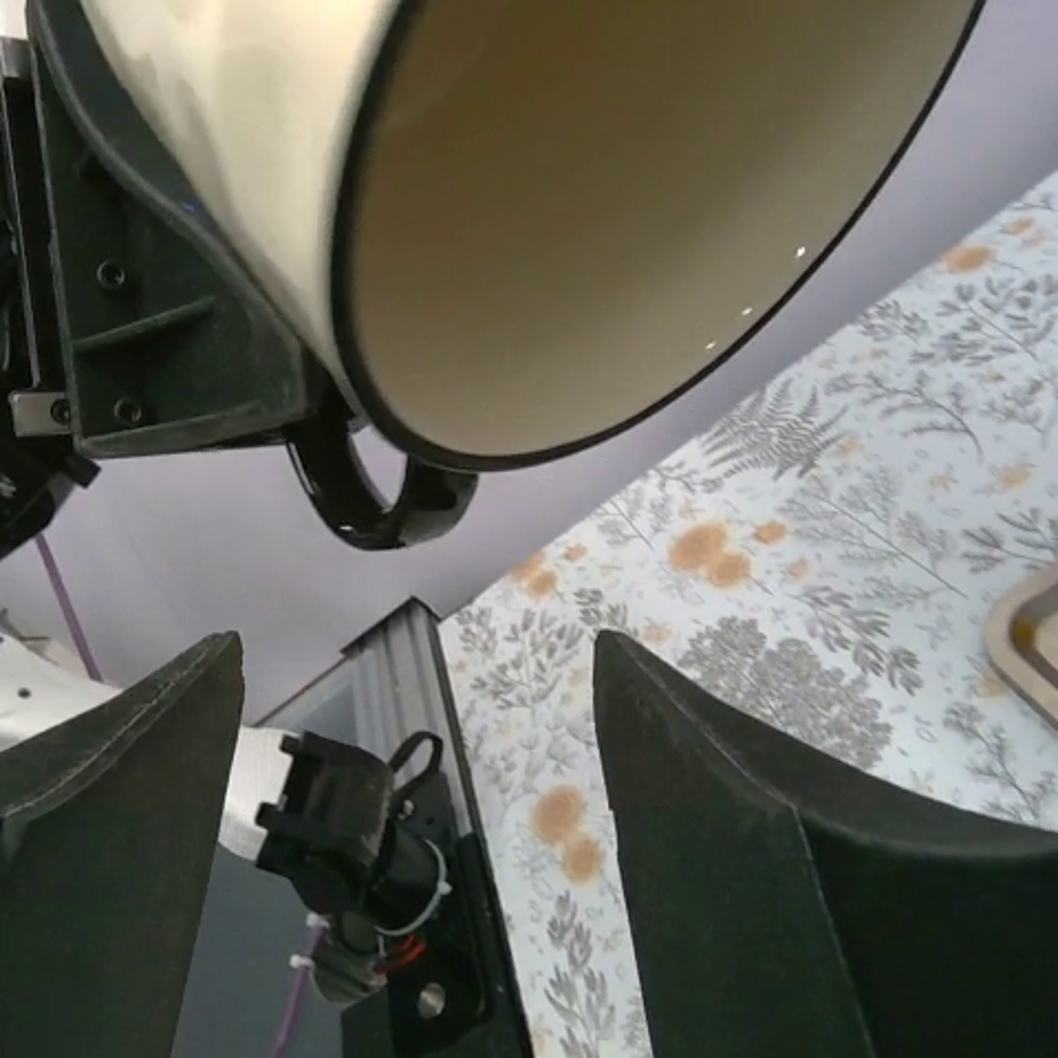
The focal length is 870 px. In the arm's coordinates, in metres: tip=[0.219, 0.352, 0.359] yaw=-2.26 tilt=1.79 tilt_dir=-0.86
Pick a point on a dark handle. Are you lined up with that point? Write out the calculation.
Dark handle: pixel (435, 497)
Going straight down, the gripper lands: below the picture
Error right in the picture ~ 0.022 m
Error up in the picture ~ 0.002 m
Picture right, in the arm's axes = (cos(yaw), sin(yaw)) = (cos(-2.26), sin(-2.26)) = (-0.636, -0.772)
Picture up, in the arm's axes = (-sin(yaw), cos(yaw)) = (0.772, -0.636)
Move = error right * picture right + error up * picture up = 0.022 * (-0.636, -0.772) + 0.002 * (0.772, -0.636) = (-0.012, -0.018) m
Target = tip + move = (0.219, 0.352) + (-0.012, -0.018) = (0.207, 0.334) m
Length of the move = sqrt((-0.012)**2 + (-0.018)**2) = 0.022 m
Lined up (within 0.02 m)? 0.022 >= 0.02, so no
